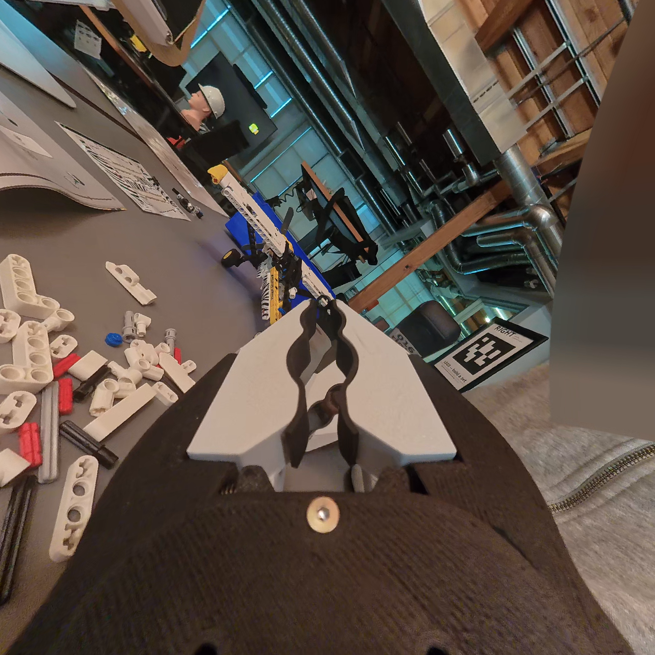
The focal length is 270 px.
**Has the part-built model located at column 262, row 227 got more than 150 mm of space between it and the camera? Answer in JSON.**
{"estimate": true}

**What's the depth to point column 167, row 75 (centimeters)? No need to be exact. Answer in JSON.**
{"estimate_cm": 272}

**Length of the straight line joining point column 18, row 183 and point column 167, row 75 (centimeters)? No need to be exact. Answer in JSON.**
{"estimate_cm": 383}

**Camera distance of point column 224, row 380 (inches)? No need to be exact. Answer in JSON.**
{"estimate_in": 3}

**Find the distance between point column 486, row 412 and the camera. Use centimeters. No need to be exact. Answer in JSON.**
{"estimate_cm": 29}

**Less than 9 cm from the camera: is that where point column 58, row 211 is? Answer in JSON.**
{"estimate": false}

